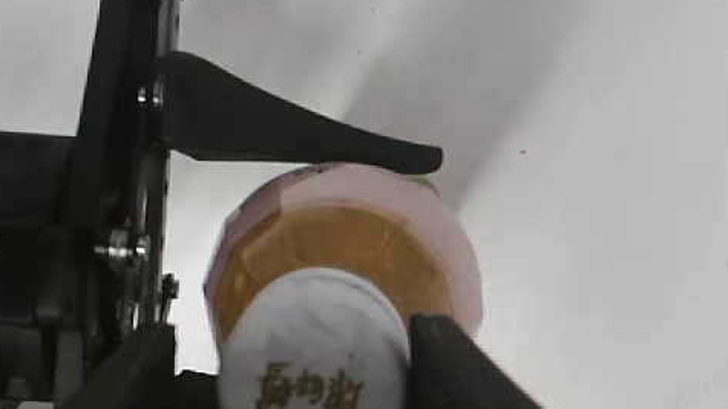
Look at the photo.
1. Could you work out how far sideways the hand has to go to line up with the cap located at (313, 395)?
0.1 inches to the right, approximately.
